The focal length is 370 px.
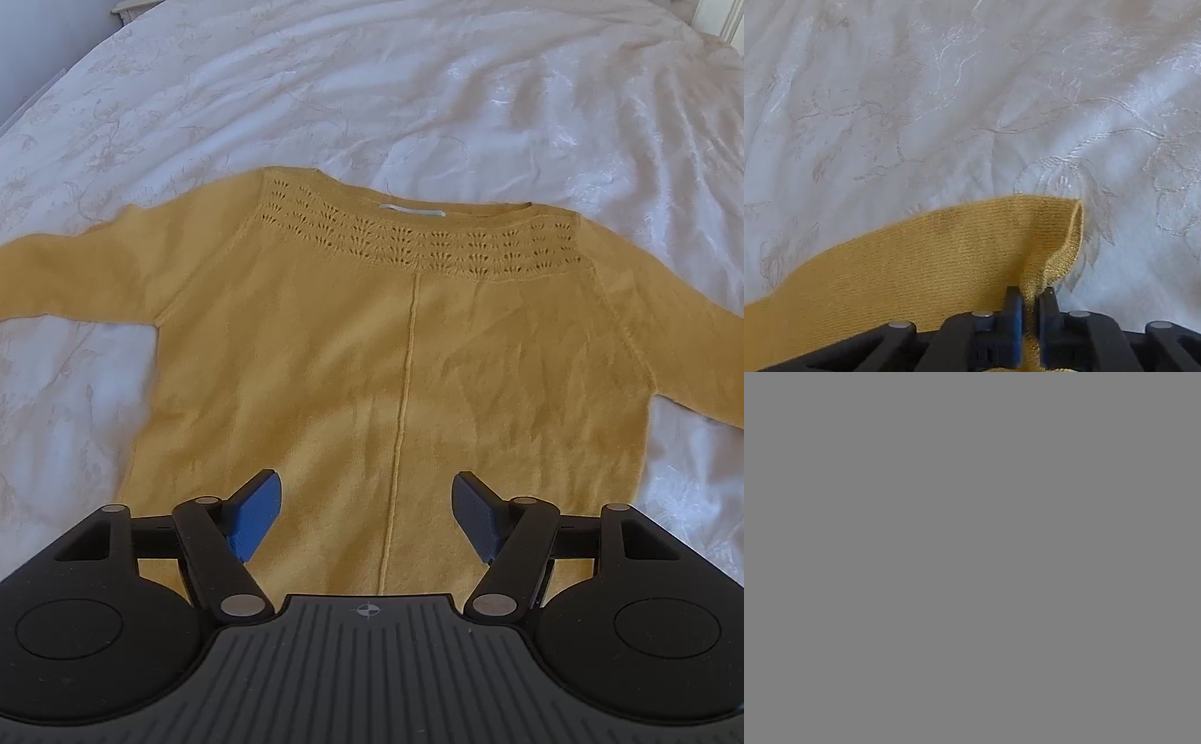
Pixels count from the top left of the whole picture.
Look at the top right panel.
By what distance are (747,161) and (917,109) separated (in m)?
0.232

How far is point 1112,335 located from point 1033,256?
6.7 centimetres

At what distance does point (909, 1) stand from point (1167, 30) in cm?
29.6

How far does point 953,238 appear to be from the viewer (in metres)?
0.159

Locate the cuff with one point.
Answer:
(1066,242)

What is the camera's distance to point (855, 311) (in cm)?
16.2

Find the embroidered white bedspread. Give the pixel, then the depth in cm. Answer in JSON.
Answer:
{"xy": [1076, 79], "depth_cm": 26.1}

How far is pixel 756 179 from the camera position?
354mm

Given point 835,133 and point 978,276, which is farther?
point 835,133

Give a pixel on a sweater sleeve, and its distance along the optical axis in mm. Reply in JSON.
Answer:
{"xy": [974, 252], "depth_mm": 154}

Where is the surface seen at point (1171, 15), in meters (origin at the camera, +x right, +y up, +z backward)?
(0.160, 0.147, -0.263)

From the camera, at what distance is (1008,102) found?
0.895 ft

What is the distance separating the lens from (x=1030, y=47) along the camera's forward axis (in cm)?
30.0

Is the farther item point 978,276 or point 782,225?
point 782,225

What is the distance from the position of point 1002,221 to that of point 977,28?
24.1 centimetres

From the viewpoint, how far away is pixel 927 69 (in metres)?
0.322

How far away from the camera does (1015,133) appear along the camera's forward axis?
0.823ft

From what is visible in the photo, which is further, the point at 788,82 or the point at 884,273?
the point at 788,82

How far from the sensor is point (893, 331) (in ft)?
0.290

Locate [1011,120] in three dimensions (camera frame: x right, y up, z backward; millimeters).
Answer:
(27, 45, -262)
